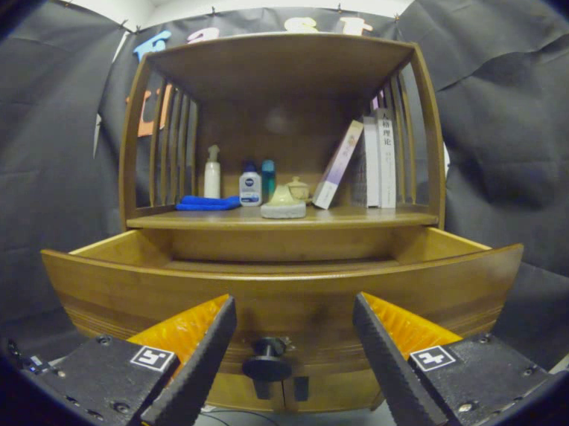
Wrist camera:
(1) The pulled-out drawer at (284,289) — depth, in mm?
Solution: approximately 156 millimetres
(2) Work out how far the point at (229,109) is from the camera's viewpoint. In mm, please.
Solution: approximately 649 millimetres
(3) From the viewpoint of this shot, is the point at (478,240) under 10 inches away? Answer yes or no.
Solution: no
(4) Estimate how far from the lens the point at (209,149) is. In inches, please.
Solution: approximately 25.1 inches
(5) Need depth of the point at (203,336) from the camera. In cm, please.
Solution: approximately 9.6 centimetres
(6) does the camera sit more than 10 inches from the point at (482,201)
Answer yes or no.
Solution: yes
